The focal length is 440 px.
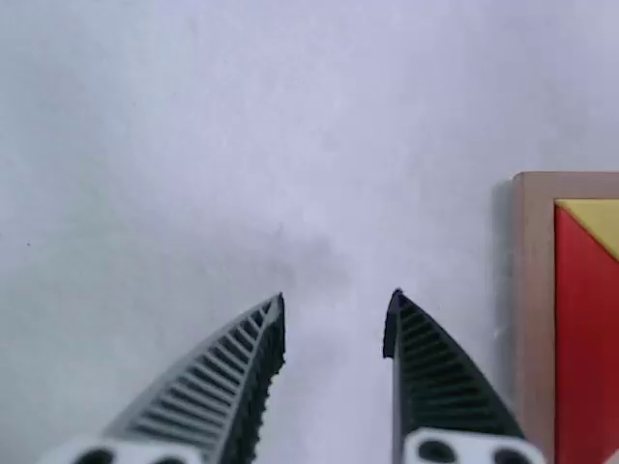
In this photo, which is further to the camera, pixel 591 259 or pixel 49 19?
pixel 49 19

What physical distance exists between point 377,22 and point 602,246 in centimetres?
10.5

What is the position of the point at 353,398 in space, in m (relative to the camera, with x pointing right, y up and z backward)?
(0.019, -0.060, -0.153)

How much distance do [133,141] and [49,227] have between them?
0.145 ft

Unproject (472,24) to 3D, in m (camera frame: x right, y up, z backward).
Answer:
(0.060, 0.070, -0.152)

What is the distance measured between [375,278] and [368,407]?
0.145 feet

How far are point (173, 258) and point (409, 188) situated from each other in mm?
87

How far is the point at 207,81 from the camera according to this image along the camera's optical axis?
0.157 metres

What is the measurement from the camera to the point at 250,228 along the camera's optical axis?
156 mm

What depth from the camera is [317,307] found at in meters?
0.154

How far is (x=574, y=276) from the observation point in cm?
14.1

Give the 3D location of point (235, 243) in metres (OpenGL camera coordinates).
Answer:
(-0.023, -0.006, -0.157)

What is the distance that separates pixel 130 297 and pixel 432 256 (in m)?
0.108

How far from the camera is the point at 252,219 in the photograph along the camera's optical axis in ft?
0.513

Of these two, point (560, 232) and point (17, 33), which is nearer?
point (560, 232)

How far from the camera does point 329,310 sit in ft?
0.505

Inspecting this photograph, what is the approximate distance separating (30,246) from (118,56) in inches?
3.01

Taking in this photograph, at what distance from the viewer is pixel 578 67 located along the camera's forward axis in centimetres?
15.1

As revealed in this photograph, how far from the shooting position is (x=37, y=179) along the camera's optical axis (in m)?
0.162

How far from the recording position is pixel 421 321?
0.391 feet
